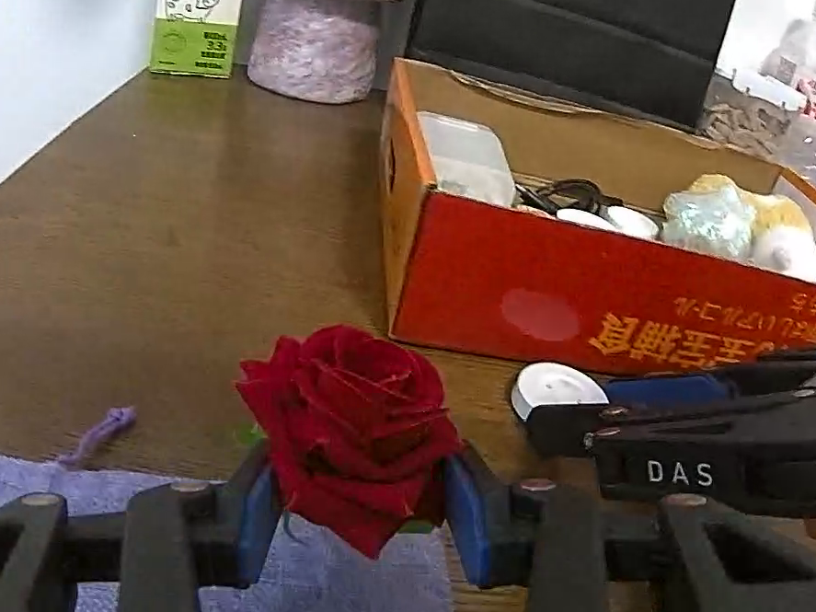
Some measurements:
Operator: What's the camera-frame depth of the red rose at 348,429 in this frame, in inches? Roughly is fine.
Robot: 5 in
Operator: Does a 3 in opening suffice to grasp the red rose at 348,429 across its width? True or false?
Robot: true
